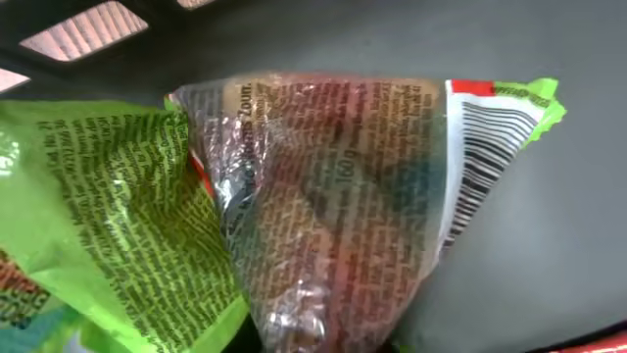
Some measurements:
Tell me how far into the scene point 468,336 sits, measured from the camera. No need to be exact. Reply in plain English.
Roughly 105 mm.
Camera distance of point 544,258? No need to be exact. Reply in plain English.
Roughly 99 mm.
Work out how far point 545,263 is from the camera's viewpoint. No need to be exact. Reply in plain English.
It's about 100 mm away.
From point 544,258, how far is point 591,331? No need to be exact. Reply in plain English.
That's roughly 28 mm.
How far are point 288,293 and point 545,263 from each other? No need to be exact. Reply in plain English.
approx 85 mm
Is point 512,229 or is point 288,293 the farther one from the camera? Reply in plain English.
Point 512,229 is further.
how far is it point 512,229 to point 468,336
No need to be exact. Reply in plain English.
Best guess: 39 mm.
Give the depth of point 591,331 relative to the camera. No need to be exact. Reply in plain English.
That's 100 mm.
